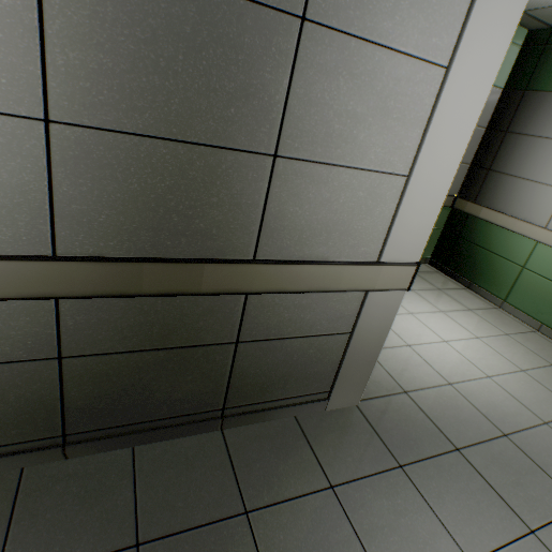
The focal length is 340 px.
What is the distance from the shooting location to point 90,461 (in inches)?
69.7

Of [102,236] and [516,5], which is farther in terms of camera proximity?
[516,5]

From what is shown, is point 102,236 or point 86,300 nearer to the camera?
point 102,236

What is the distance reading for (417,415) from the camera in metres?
2.58

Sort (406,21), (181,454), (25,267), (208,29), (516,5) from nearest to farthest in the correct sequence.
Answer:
(208,29) → (25,267) → (406,21) → (516,5) → (181,454)

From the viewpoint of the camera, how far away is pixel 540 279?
14.0 ft

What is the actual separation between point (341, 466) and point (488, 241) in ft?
13.3

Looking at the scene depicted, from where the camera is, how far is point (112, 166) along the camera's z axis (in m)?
1.19

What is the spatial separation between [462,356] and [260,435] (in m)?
2.30

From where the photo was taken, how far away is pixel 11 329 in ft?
4.40

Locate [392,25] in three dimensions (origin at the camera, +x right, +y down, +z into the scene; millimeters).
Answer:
(463, -999, 1334)

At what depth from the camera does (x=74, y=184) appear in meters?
1.18

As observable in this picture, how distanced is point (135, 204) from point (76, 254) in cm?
30

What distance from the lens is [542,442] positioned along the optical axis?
263 centimetres

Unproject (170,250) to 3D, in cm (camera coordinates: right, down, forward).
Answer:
(-45, -11, 144)

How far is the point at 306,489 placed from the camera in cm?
191

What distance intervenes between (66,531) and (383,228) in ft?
6.64

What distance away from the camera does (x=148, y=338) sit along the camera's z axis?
1.61 metres

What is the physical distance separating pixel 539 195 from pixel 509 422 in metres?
2.94

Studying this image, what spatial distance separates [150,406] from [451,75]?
7.12 feet

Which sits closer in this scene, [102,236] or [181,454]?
[102,236]

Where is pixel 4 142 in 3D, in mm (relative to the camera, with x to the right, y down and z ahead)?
(-863, -427, 1043)

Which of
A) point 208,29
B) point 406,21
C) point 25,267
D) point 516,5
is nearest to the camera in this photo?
point 208,29
